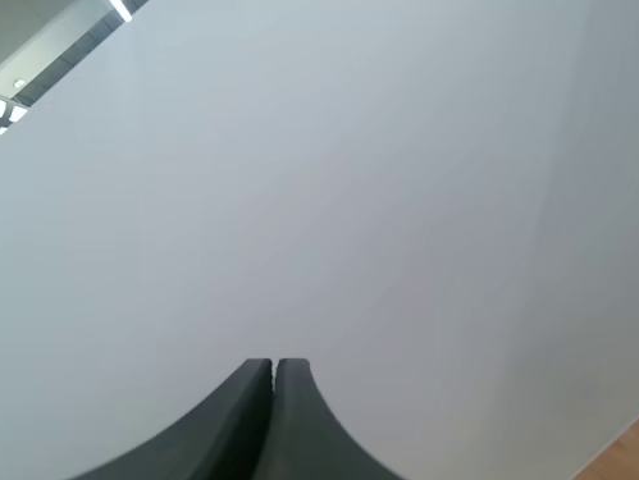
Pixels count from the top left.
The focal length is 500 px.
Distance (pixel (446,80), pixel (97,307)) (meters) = 0.456
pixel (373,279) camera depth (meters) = 0.578
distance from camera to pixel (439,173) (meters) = 0.574
